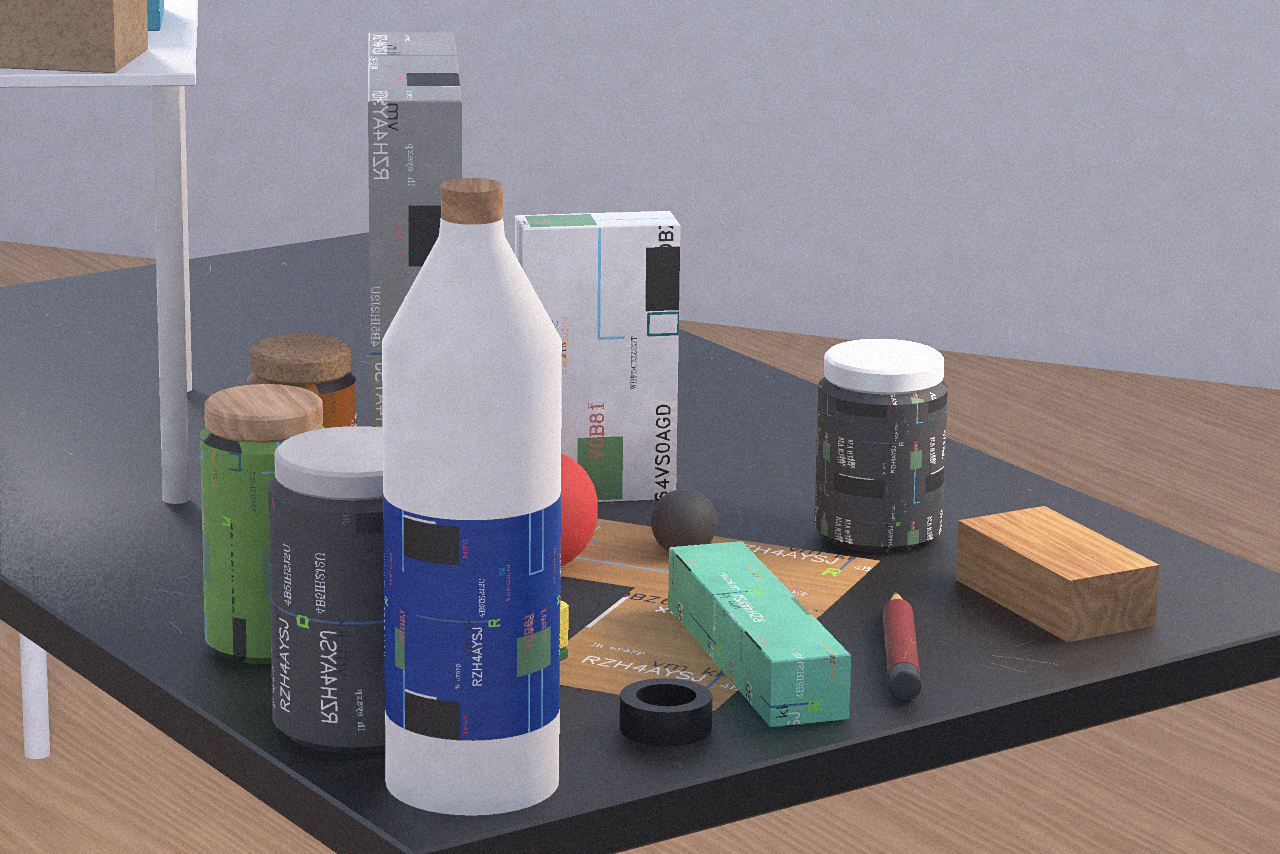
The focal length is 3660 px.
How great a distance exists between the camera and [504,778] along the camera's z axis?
5.956ft

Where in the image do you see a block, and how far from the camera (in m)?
(1057, 573), 2.061 m

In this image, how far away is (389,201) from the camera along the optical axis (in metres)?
2.089

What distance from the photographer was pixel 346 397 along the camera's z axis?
210.7 centimetres

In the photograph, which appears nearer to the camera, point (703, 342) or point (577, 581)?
point (577, 581)

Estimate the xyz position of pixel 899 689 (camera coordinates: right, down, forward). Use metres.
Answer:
(0.140, 0.141, 1.969)

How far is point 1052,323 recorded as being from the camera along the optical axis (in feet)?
18.135

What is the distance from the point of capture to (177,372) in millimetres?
2249

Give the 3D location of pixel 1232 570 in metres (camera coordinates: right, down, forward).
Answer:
(0.353, 0.086, 2.180)

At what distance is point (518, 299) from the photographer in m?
1.764

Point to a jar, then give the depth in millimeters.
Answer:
[881,445], 2176 millimeters

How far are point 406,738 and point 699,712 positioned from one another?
0.566 feet

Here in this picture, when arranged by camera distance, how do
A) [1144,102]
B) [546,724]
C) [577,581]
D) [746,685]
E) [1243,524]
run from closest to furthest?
[546,724] < [746,685] < [577,581] < [1243,524] < [1144,102]

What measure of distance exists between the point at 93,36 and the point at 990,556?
0.611 m

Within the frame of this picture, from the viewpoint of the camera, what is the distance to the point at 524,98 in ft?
18.842

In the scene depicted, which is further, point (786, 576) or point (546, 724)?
point (786, 576)

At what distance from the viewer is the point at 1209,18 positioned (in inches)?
209.09

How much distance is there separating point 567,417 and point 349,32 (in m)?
3.635

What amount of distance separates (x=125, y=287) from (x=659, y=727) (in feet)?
3.214
